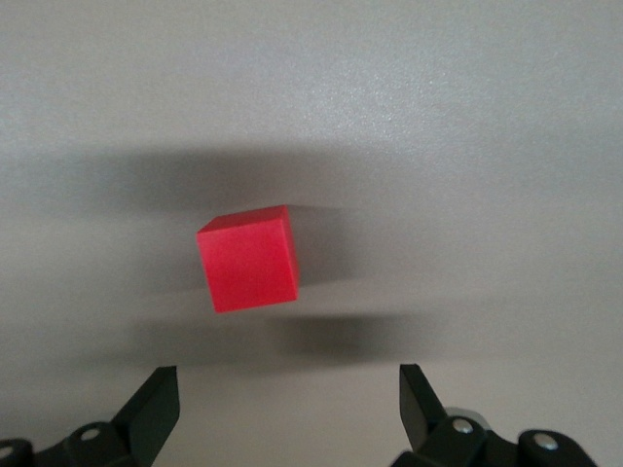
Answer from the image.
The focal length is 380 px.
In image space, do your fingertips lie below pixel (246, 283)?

yes

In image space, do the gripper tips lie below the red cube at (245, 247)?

yes

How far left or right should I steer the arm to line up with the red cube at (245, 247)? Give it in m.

0.016 left

